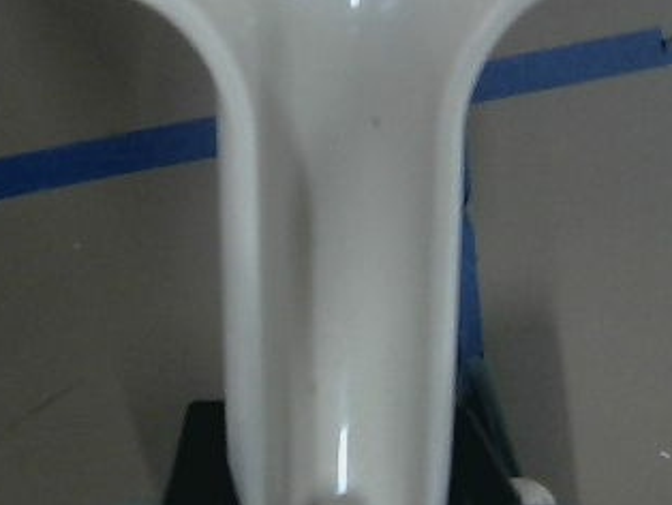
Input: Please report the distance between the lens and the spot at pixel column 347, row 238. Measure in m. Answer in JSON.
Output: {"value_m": 0.134}
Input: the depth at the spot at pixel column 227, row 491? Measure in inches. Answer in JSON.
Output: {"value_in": 4.5}
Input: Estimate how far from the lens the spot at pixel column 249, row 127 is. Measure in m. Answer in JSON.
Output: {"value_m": 0.129}
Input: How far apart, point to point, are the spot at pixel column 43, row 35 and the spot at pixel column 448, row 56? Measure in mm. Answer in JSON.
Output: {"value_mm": 116}
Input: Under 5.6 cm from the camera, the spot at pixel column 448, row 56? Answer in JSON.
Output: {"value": false}
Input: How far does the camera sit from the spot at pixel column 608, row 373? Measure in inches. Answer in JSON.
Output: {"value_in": 10.6}
